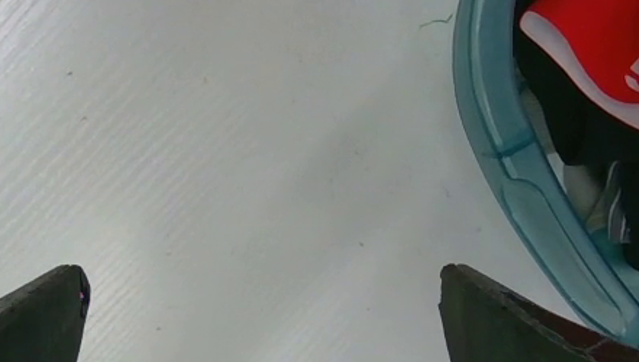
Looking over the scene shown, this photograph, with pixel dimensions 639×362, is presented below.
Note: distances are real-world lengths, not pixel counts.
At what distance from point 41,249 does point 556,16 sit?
9.50 inches

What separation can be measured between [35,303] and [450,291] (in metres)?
0.089

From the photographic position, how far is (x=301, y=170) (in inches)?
11.99

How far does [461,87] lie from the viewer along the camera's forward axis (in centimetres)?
23.4

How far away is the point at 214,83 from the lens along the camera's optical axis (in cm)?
28.9

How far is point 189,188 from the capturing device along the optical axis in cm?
29.5

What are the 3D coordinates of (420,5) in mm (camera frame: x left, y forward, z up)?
(-46, 302, 82)

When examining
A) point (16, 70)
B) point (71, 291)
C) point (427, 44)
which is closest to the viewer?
point (71, 291)

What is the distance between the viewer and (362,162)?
0.310m

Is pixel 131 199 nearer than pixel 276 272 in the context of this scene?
Yes

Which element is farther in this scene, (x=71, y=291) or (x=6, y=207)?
(x=6, y=207)

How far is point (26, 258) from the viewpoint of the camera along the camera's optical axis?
28.5cm

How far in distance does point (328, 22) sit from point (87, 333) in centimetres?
18.9

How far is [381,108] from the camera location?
1.007 feet

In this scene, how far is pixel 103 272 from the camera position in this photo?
294 mm

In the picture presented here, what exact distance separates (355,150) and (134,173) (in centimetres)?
10.6

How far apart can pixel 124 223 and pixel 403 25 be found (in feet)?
0.530

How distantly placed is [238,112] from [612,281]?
17.3 cm

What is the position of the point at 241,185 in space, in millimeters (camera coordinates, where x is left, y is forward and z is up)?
(38, 300, -2)

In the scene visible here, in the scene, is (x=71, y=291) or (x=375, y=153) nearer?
(x=71, y=291)

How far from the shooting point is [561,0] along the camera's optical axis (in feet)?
0.788

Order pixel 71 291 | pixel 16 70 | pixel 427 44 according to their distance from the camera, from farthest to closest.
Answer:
pixel 427 44
pixel 16 70
pixel 71 291

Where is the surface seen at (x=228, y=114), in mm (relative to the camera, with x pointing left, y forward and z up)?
(43, 293, 31)
